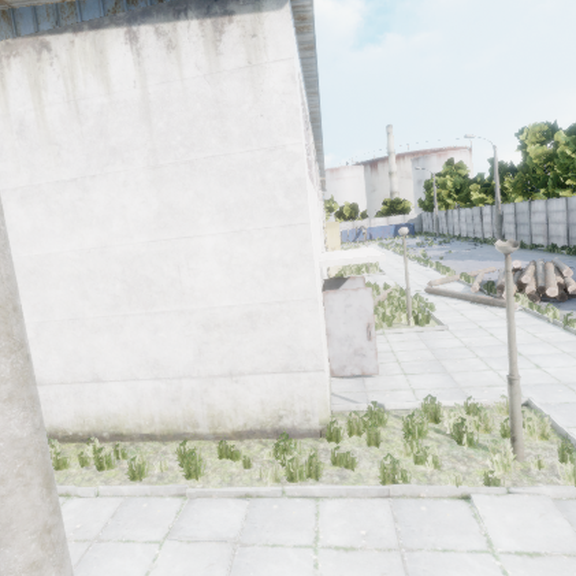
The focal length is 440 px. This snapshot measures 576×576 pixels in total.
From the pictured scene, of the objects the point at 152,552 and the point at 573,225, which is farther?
the point at 573,225

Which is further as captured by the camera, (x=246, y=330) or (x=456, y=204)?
(x=456, y=204)

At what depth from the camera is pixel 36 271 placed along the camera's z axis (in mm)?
8260

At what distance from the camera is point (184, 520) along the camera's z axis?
237 inches

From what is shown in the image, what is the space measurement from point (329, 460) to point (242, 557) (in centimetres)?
246

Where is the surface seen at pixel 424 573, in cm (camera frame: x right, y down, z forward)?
(146, 312, 501)

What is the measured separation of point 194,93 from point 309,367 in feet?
17.3

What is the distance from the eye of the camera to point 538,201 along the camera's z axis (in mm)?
36885

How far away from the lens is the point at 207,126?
758 centimetres

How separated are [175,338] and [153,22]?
18.6 feet

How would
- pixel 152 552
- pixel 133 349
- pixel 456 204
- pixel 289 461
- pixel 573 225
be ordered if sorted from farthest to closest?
pixel 456 204
pixel 573 225
pixel 133 349
pixel 289 461
pixel 152 552

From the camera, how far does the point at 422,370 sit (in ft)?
37.4

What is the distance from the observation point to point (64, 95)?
7.70 metres

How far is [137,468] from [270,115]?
6396mm

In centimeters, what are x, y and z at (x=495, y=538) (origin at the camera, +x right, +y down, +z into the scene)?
(241, 294, 547)

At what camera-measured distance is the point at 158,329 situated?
26.9 ft

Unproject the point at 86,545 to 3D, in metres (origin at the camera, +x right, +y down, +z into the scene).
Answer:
(-2.73, 3.47, 5.69)

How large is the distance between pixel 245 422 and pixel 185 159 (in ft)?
16.4

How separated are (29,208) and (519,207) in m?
41.3

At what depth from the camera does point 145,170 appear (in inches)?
307

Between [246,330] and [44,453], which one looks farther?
[246,330]

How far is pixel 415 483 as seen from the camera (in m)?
6.67

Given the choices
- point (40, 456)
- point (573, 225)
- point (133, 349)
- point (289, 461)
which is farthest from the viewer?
point (573, 225)
